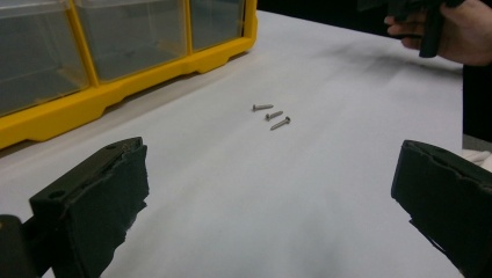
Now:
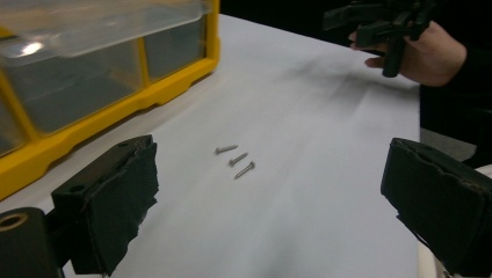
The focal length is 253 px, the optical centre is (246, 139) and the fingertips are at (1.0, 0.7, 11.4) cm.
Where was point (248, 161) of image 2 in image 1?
[284, 117]
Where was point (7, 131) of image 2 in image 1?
[73, 76]
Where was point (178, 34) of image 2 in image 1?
[218, 17]
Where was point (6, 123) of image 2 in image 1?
[75, 64]
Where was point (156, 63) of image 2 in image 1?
[198, 36]
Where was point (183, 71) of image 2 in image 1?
[223, 45]
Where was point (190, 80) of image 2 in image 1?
[229, 55]
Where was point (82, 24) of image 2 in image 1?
out of view
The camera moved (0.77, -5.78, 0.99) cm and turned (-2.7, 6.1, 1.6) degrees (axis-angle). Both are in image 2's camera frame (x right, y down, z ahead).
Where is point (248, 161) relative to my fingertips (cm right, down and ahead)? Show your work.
Match in image 1: (284, 117)
Lens distortion: small
Without the rotation = (284, 117) rotated by (2.7, -6.1, -1.6) degrees = (256, 105)
Disparity in y = 105 - 161 = -56 px
Pixels from centre = 105 - 139 = -34 px
Depth = (focal length × move down - pixels from centre × move ahead) / disparity = (253 × (-5.78) - (-34) × 0.99) / (-56) = (-1462.34 - (-33.66)) / (-56) = -1428.68 / (-56) = 25.5 cm
Right of the camera = (x - centre x) × depth / focal length = (248 - 246) × 25.5 / 253 = 0.2 cm
Down from the camera = (y - centre y) × depth / focal length = (161 - 139) × 25.5 / 253 = 2.2 cm
From the fingertips = (right, down, depth) - fingertips = (0.2, 2.2, 25.5) - (1.0, 0.7, 11.4) = (-0.8, 1.5, 14.1) cm
If I closed now, would that point be between the fingertips? no
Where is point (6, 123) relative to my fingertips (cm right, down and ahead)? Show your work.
Match in image 1: (75, 64)
Lens distortion: small
Without the rotation = (75, 64) rotated by (2.7, -6.1, -1.6) degrees = (27, 50)
Disparity in y = 50 - 123 = -73 px
Pixels from centre = 50 - 139 = -89 px
Depth = (focal length × move down - pixels from centre × move ahead) / disparity = (253 × (-5.78) - (-89) × 0.99) / (-73) = (-1462.34 - (-88.11)) / (-73) = -1374.23 / (-73) = 18.8 cm
Right of the camera ≈ -18.0 cm
Down from the camera ≈ -1.2 cm
From the fingertips = (right, down, depth) - fingertips = (-18.0, -1.2, 18.8) - (1.0, 0.7, 11.4) = (-19.0, -1.9, 7.4) cm
If I closed now, would that point be between the fingertips? no
